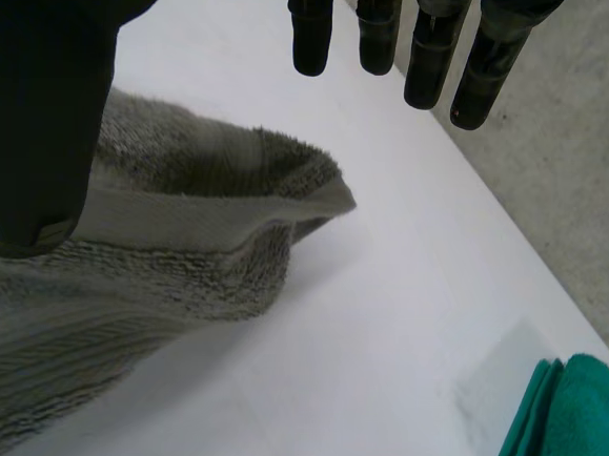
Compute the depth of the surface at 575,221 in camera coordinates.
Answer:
58.1cm
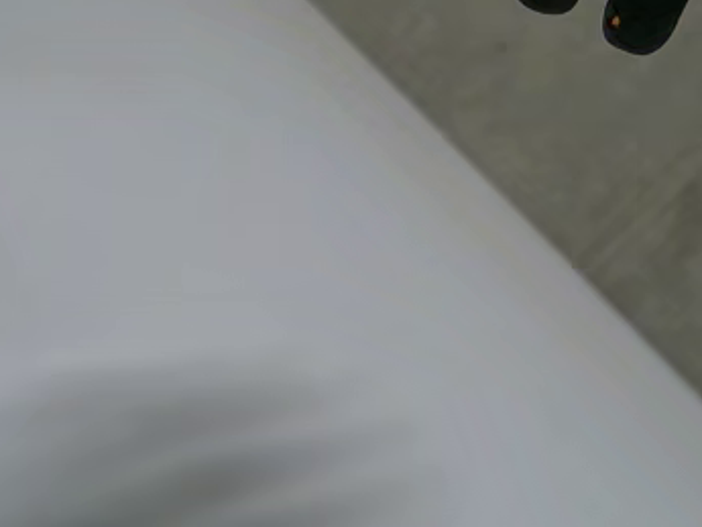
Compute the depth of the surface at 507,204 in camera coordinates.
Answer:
75.5cm
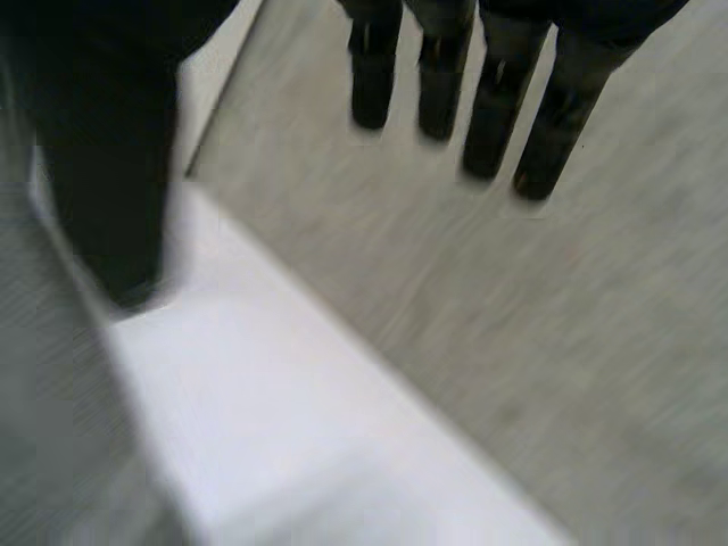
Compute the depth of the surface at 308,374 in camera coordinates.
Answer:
59.1cm
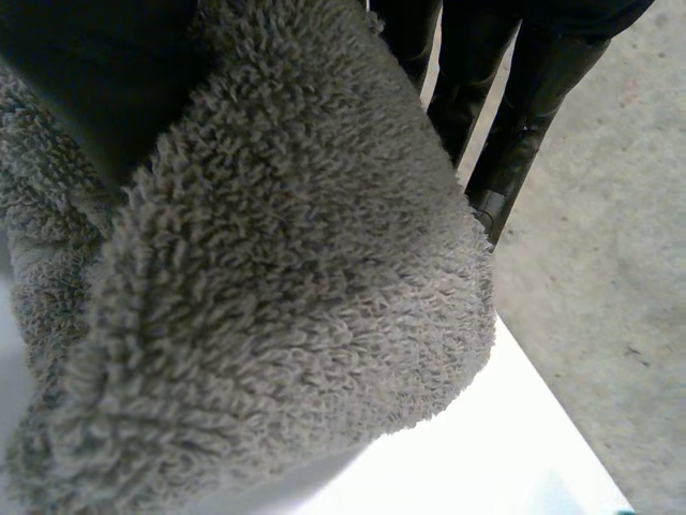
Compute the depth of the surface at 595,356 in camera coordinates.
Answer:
52.2cm
